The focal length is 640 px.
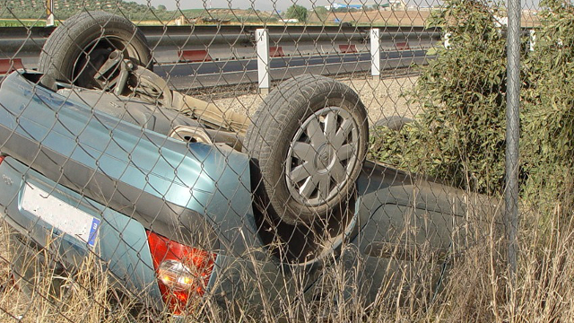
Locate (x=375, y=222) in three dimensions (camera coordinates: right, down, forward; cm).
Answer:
(42, 29, 304)

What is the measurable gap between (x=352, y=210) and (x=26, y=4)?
2062 mm

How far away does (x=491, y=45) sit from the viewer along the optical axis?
14.7 ft

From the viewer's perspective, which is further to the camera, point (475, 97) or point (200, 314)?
point (475, 97)

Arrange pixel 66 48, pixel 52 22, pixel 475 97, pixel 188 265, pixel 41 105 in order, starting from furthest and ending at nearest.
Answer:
1. pixel 52 22
2. pixel 475 97
3. pixel 66 48
4. pixel 41 105
5. pixel 188 265

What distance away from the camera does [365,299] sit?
2.89 metres

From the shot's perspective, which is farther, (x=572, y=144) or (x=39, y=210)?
(x=572, y=144)

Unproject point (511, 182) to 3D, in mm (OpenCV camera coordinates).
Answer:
(1159, 109, 3295)

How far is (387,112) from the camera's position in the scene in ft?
28.8

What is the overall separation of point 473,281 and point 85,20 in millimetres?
2602

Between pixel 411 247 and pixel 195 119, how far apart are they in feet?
4.47

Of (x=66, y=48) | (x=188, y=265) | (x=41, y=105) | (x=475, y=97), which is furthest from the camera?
(x=475, y=97)

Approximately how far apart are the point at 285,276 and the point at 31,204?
1.13 metres

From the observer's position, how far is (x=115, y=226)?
248 centimetres

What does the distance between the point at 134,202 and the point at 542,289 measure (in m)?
1.97

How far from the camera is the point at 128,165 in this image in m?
2.48

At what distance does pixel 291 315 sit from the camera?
2.50 meters

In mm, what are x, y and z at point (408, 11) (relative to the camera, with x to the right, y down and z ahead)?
(650, -804, 3418)

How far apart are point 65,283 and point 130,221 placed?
1.77 ft

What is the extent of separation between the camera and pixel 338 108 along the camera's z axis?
280 centimetres

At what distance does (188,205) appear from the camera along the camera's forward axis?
2346mm

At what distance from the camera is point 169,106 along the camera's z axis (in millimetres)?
3834
